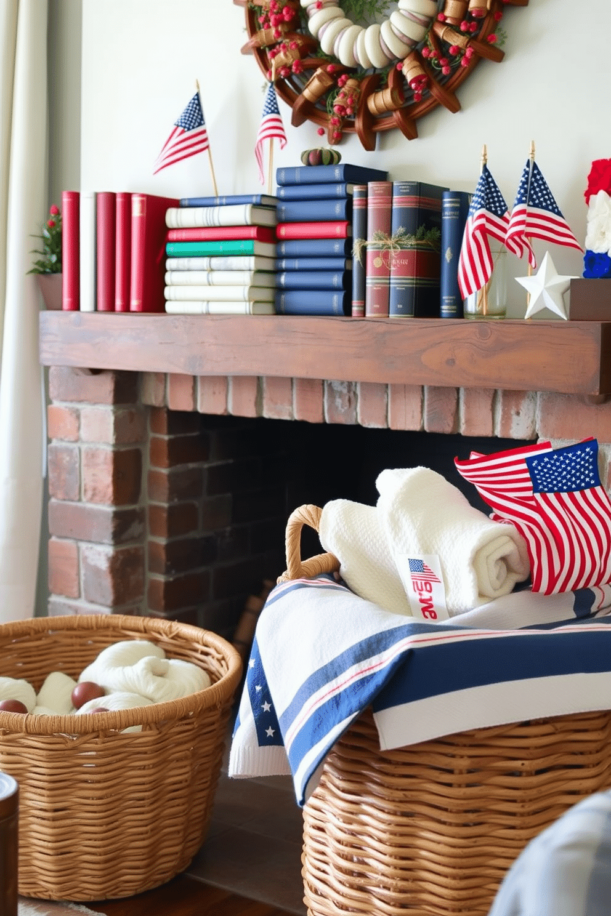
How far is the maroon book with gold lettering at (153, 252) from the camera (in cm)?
208.6
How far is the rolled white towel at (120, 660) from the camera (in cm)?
176.6
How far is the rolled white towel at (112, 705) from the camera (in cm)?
161.4
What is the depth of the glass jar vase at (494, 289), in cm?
170.8
